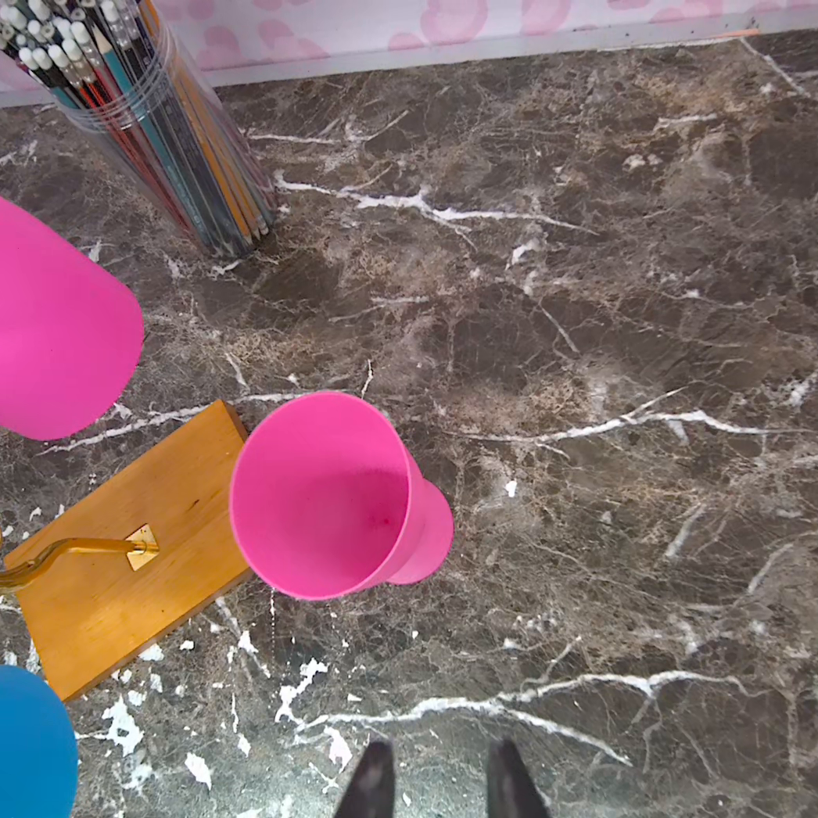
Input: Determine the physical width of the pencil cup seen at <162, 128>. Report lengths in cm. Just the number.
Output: 7.7
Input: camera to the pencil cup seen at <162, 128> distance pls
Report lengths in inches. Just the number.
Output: 13.2
